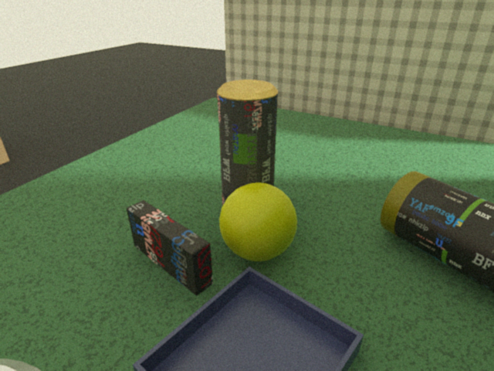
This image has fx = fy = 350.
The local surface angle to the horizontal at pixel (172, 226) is 0 deg.
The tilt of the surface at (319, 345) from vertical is 90 deg.
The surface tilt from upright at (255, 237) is 14 deg.
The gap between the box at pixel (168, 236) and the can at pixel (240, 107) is 0.067 metres.
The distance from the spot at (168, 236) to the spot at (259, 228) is 0.070 metres.
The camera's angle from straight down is 60 deg.
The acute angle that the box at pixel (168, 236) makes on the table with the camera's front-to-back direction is 47 deg.
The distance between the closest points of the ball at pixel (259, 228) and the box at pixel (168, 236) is 0.022 metres.
